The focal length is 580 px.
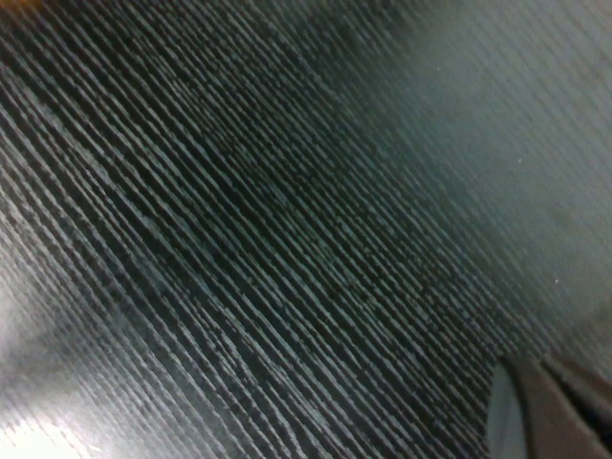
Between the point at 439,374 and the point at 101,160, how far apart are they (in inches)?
6.49

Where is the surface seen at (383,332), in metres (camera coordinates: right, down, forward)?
(0.033, 0.037, 0.239)

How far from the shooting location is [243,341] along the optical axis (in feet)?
0.78

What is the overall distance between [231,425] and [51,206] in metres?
0.12

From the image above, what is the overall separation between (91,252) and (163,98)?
71mm

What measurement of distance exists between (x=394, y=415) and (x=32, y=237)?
165mm

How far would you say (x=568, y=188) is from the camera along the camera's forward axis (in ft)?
0.79

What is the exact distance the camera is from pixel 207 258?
0.24 metres

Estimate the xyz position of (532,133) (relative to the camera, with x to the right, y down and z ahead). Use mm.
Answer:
(95, -45, 243)

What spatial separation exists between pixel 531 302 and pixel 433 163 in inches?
2.74

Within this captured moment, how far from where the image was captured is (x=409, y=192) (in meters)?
0.24

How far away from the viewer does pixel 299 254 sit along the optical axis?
9.47 inches

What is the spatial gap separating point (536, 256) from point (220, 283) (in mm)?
131

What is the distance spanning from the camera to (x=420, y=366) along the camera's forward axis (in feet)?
0.78

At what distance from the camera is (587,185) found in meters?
0.24

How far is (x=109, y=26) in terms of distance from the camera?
0.24 metres

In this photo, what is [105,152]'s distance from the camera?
242 millimetres

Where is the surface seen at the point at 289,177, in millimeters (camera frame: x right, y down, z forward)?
(-6, -27, 242)
